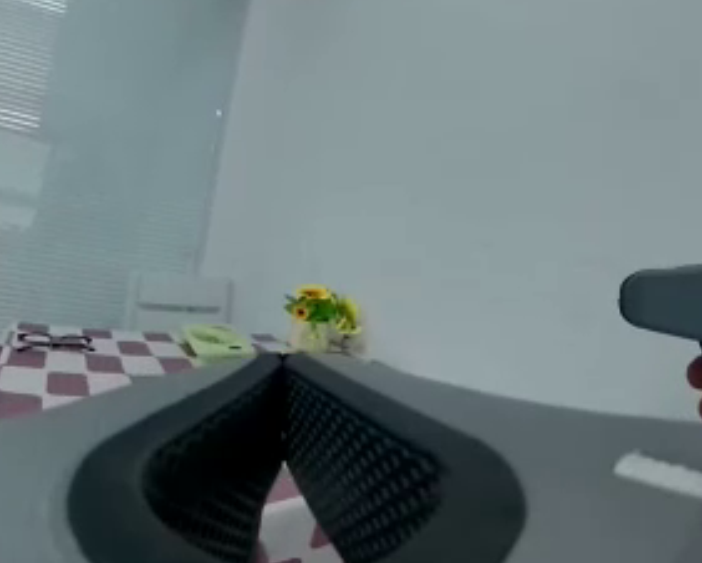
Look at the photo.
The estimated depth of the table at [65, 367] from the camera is 51.8 centimetres.
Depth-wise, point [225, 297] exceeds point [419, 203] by 42.6 centimetres.
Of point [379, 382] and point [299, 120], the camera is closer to point [379, 382].
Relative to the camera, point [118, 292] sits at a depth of 111.9 centimetres.
